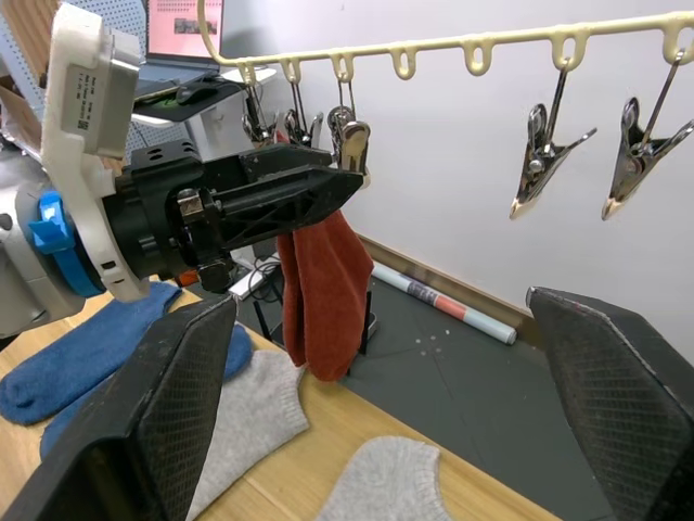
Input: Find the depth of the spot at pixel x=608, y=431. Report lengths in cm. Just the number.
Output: 7.4
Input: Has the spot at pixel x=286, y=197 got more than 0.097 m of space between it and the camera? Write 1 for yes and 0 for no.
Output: 1
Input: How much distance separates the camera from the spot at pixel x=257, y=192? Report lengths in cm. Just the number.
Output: 17.0
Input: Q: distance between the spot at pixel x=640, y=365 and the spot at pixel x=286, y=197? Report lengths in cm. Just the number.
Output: 13.3
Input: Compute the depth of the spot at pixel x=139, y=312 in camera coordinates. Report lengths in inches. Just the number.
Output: 17.8
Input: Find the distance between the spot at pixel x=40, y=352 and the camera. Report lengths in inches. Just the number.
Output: 16.4
